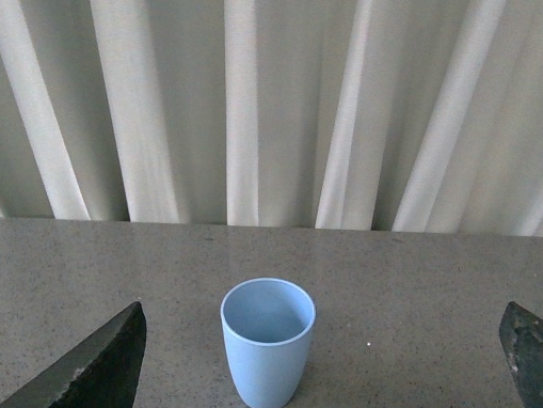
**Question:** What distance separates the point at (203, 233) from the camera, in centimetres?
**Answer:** 64.4 cm.

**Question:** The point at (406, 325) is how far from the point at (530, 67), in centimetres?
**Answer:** 36.1 cm.

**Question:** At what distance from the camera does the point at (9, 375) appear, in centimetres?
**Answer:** 41.2 cm.

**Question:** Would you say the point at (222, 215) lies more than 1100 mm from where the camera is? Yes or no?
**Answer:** No.

